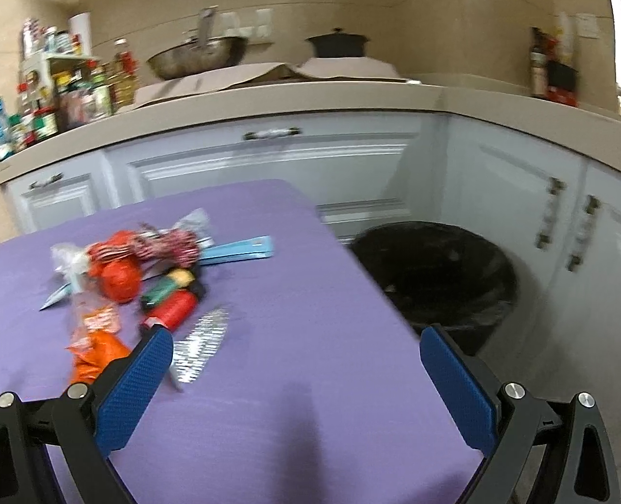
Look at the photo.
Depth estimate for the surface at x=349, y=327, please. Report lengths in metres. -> About 0.215 m
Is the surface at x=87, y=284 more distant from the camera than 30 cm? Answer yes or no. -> No
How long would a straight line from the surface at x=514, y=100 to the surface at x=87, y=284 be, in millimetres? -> About 636 mm
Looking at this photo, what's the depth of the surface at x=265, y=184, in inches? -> About 20.7 in
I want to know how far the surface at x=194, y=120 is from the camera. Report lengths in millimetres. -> About 538 mm
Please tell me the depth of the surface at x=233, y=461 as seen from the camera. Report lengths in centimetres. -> About 12.9 cm
